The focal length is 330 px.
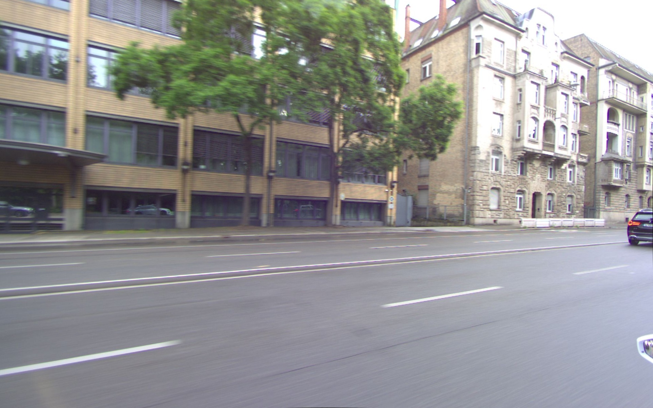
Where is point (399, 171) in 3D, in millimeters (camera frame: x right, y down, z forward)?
(8050, -3833, 38517)

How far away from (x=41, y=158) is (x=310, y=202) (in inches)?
693

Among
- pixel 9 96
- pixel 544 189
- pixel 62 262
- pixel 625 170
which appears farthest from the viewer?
pixel 625 170

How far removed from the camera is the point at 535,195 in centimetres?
3530

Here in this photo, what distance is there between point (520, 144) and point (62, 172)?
3592 centimetres

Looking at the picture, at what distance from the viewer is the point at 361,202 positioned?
1222 inches

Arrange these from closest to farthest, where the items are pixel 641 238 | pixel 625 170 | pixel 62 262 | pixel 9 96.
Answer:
pixel 62 262 < pixel 641 238 < pixel 9 96 < pixel 625 170

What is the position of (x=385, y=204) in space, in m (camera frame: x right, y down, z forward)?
(5.20, -0.15, 31.02)

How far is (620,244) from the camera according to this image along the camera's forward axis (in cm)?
1394

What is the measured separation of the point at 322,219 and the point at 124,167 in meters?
14.6

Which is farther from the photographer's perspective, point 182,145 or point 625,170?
point 625,170

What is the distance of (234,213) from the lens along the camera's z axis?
2526cm

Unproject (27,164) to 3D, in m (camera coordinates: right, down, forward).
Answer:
(-16.68, -2.23, 18.49)

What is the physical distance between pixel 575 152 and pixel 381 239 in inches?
1390

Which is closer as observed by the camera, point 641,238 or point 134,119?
point 641,238

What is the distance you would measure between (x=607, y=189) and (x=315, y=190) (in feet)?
130

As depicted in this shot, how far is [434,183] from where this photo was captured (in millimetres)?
33875

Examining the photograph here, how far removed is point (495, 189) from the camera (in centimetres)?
3176

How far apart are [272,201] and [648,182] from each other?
56016mm

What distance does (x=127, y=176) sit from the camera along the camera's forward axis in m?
20.9

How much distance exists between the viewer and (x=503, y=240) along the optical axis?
1491 cm

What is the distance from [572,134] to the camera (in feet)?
125

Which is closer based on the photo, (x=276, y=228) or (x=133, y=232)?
(x=133, y=232)
